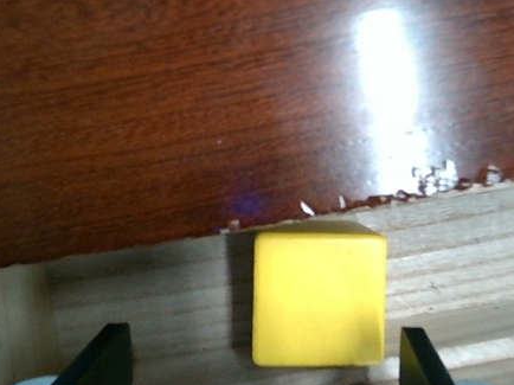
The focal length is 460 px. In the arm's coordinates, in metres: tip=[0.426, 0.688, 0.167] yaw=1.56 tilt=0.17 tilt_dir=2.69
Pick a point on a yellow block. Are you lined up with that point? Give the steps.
Yellow block: pixel (320, 295)
Going straight down, the gripper lands at: (269, 333)
Offset right in the image ≈ 0.019 m
Offset up in the image ≈ 0.013 m
Image right, in the arm's axes = (cos(yaw), sin(yaw)) = (cos(1.56), sin(1.56)) = (0.011, 1.000)
Image up, in the arm's axes = (-sin(yaw), cos(yaw)) = (-1.000, 0.011)
Move = offset right × image right + offset up × image up = 0.019 × (0.011, 1.000) + 0.013 × (-1.000, 0.011) = (-0.013, 0.019) m
Target = tip + move = (0.426, 0.688) + (-0.013, 0.019) = (0.413, 0.707) m
Distance to move = √((-0.013)² + 0.019²) = 0.023 m
Lined up (within 0.02 m)? 0.023 ≥ 0.02, so no
